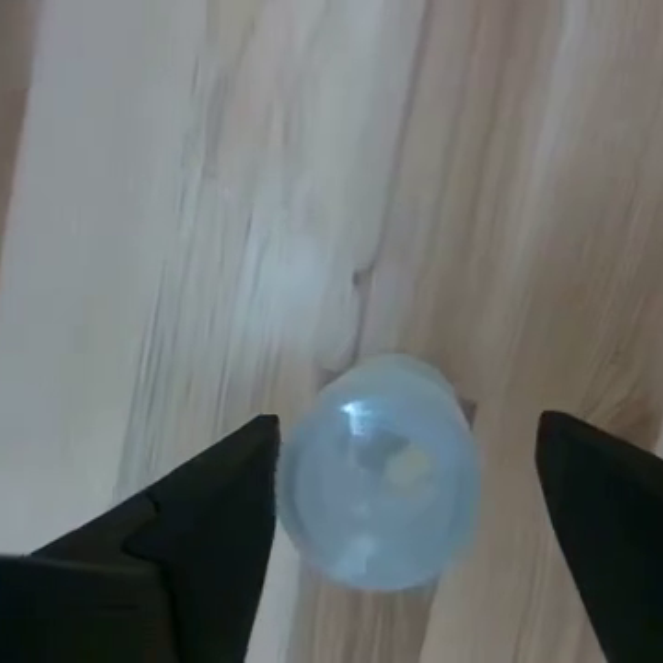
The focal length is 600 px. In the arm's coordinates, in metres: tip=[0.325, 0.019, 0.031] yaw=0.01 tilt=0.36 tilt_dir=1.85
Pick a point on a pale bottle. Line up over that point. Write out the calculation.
Pale bottle: at (376, 468)
Where the gripper would land: (408, 442)
Error right in the image: about -0.004 m
Error up in the image: about 0.000 m
Image right, in the arm's axes = (cos(yaw), sin(yaw)) = (cos(0.01), sin(0.01)) = (1.000, 0.010)
Image up, in the arm's axes = (-sin(yaw), cos(yaw)) = (-0.010, 1.000)
Move = error right * image right + error up * image up = -0.004 * (1.000, 0.010) + 0.000 * (-0.010, 1.000) = (-0.004, 0.000) m
Target = tip + move = (0.325, 0.019) + (-0.004, 0.000) = (0.321, 0.019) m
Length of the move = sqrt((-0.004)^2 + 0.000^2) = 0.004 m
Lined up before the move (within 0.02 m)? 0.004 < 0.02, so yes
